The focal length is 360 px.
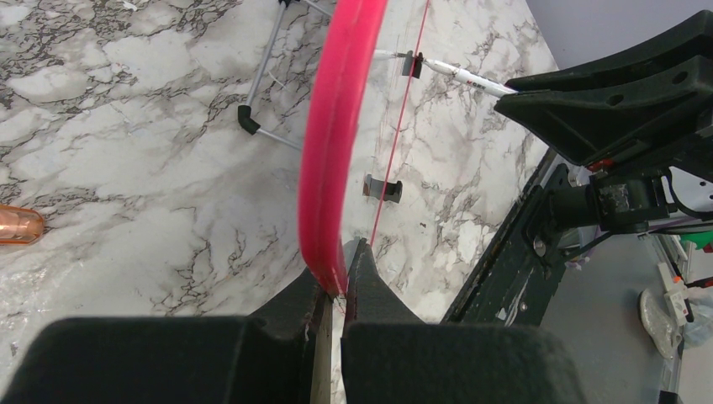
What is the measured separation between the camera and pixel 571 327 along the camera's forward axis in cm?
55.2

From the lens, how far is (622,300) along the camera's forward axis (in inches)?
26.67

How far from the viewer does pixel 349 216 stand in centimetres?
35.2

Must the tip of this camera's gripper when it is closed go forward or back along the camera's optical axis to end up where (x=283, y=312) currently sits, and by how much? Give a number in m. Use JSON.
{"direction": "back", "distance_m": 0.070}

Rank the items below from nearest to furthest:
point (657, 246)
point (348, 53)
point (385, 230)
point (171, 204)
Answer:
point (348, 53) → point (171, 204) → point (385, 230) → point (657, 246)

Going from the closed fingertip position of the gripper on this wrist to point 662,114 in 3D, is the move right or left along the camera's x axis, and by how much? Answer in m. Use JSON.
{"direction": "right", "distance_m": 0.187}

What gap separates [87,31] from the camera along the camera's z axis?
9.85 inches

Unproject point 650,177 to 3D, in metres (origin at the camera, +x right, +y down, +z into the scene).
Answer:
(0.365, -0.037, 0.453)

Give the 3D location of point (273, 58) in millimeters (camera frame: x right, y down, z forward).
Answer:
(-79, -136, 333)

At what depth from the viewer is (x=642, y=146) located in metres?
0.239

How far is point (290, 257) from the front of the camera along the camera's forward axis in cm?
30.9

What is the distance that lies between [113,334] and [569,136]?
0.987ft

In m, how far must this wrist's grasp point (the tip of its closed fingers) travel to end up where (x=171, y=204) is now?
0.173

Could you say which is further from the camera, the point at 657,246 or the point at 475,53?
the point at 657,246

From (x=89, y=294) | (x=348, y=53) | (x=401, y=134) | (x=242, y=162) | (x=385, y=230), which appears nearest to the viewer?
(x=348, y=53)

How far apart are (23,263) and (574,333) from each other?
25.65 inches

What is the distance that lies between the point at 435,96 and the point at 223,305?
1.138 feet

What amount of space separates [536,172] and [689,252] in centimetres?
70.9

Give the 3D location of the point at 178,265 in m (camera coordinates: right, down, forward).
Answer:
(-0.129, 0.042, 0.258)

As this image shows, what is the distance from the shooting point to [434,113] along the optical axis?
454 mm

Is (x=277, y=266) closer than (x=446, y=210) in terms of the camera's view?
Yes

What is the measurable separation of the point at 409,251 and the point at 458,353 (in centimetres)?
36.2

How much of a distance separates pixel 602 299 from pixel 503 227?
29.3 centimetres

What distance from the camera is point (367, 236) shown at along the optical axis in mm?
361

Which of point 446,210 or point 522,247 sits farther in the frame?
point 522,247

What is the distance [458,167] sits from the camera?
464 millimetres

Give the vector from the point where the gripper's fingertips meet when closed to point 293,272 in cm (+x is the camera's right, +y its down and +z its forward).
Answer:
(-4.9, 3.7, 15.9)
